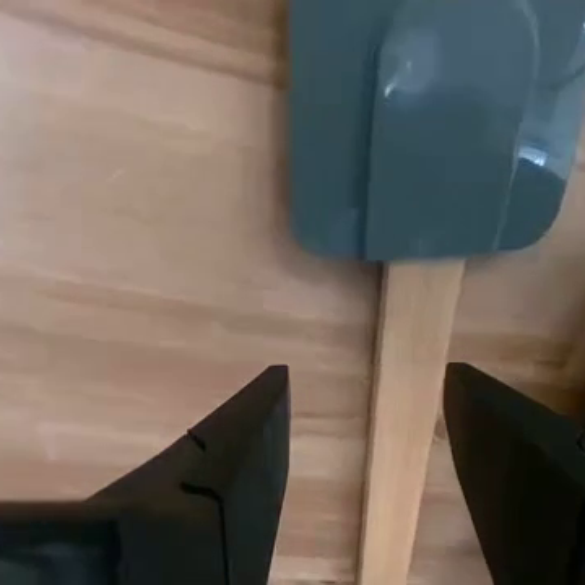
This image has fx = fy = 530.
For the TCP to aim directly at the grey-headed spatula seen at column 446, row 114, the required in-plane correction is 0.5 in to the right and 2.1 in up.
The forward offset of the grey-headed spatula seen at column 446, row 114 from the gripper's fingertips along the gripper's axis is 0.5 in.
